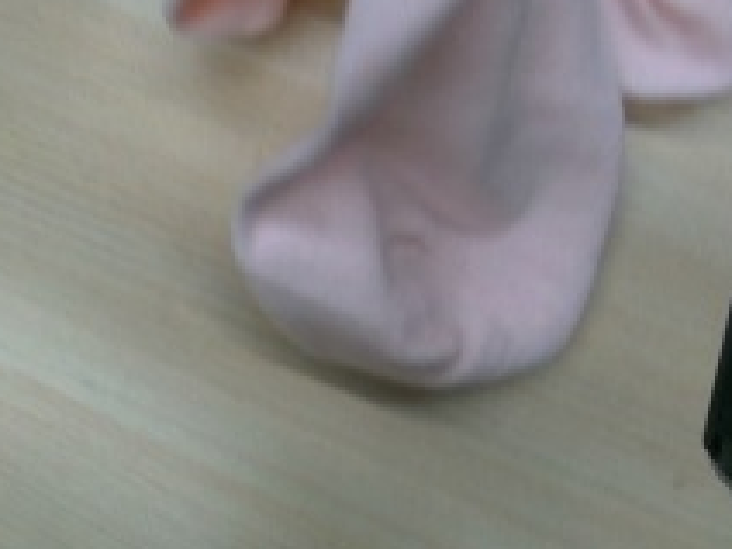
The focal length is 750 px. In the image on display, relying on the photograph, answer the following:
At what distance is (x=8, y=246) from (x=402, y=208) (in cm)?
8.5

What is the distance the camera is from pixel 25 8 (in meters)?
0.157

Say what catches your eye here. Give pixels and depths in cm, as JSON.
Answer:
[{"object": "sock", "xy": [474, 181], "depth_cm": 15.9}]

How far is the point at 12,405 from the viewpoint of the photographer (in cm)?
15.3

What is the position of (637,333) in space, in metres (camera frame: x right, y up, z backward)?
(0.054, -0.012, -0.160)

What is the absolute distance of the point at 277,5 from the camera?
15.5cm

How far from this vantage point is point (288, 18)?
15.9cm

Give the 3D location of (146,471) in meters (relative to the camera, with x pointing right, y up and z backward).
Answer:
(-0.046, -0.041, -0.154)

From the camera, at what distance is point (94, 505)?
6.03 inches

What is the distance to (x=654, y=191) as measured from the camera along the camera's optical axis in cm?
16.1

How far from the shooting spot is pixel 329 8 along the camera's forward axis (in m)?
0.160

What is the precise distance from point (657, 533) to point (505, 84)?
95 mm

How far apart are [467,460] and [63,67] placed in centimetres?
12.0

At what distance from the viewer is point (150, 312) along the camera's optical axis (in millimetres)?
156

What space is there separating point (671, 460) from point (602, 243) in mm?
46
